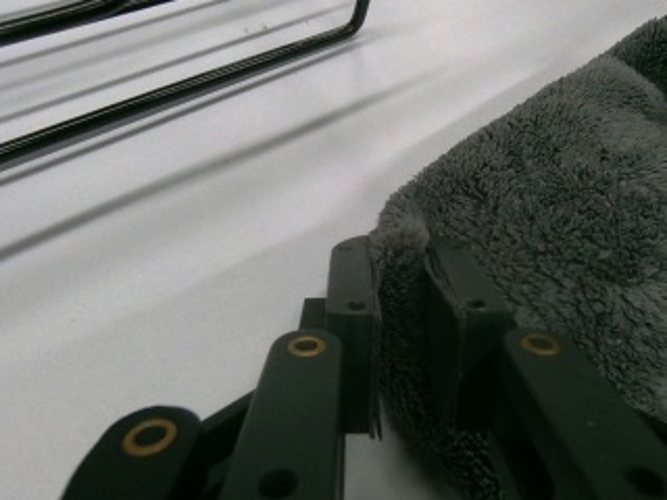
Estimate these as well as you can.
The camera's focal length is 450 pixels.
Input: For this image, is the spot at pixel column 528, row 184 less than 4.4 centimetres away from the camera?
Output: no
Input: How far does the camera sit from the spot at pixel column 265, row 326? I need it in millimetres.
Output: Depth: 111 millimetres.
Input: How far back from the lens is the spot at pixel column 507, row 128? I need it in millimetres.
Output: 112 millimetres.
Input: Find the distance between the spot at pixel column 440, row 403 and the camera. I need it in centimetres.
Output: The spot at pixel column 440, row 403 sits about 8.1 centimetres away.
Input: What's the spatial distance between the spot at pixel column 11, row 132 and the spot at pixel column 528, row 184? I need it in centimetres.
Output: I'd say 13.4 centimetres.
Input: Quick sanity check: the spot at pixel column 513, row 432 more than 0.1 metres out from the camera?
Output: no
